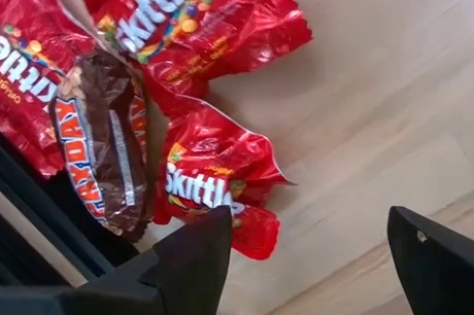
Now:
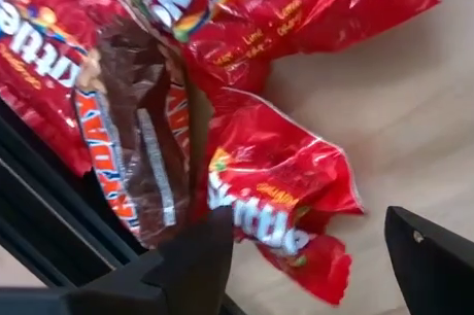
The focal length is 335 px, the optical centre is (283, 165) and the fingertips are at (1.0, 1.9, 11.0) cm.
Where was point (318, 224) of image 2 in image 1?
[250, 198]
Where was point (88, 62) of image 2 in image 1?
[69, 76]
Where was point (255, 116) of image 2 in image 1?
[203, 116]
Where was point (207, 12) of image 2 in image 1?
[162, 43]
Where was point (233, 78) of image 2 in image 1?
[180, 91]
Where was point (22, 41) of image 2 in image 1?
[9, 65]
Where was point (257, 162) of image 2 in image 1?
[205, 151]
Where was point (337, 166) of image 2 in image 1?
[264, 147]
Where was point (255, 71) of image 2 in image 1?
[196, 86]
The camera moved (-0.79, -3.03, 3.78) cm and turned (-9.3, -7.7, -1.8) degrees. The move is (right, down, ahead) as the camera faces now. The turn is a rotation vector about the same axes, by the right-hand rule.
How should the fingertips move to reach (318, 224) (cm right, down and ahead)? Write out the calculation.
Match in image 1: (250, 198)
Lens distortion: small
Corrected for the turn = (250, 198) rotated by (9.3, 7.7, 1.8) degrees = (295, 143)
Shift in y = 143 - 224 = -81 px
Pixels from centre = 143 - 165 = -22 px
Depth = (focal length * move down - pixels from centre * move ahead) / shift = (335 * (-3.03) - (-22) * 3.78) / (-81) = (-1015.05 - (-83.16)) / (-81) = -931.89 / (-81) = 11.5 cm
Right of the camera = (x - centre x) * depth / focal length = (318 - 283) * 11.5 / 335 = 1.2 cm
Down from the camera = (y - centre y) * depth / focal length = (224 - 165) * 11.5 / 335 = 2.0 cm
Offset = (right, down, depth) - fingertips = (1.2, 2.0, 11.5) - (1.0, 1.9, 11.0) = (0.2, 0.1, 0.5) cm
Between the fingers? maybe
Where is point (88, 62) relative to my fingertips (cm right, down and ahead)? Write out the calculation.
Match in image 1: (69, 76)
Lens distortion: small
Corrected for the turn = (69, 76) rotated by (9.3, 7.7, 1.8) degrees = (121, 18)
Shift in y = 18 - 62 = -44 px
Pixels from centre = 18 - 165 = -147 px
Depth = (focal length * move down - pixels from centre * move ahead) / shift = (335 * (-3.03) - (-147) * 3.78) / (-44) = (-1015.05 - (-555.66)) / (-44) = -459.39 / (-44) = 10.4 cm
Right of the camera = (x - centre x) * depth / focal length = (88 - 283) * 10.4 / 335 = -6.1 cm
Down from the camera = (y - centre y) * depth / focal length = (62 - 165) * 10.4 / 335 = -3.2 cm
Offset = (right, down, depth) - fingertips = (-6.1, -3.2, 10.4) - (1.0, 1.9, 11.0) = (-7.1, -5.1, -0.6) cm
Between the fingers? no
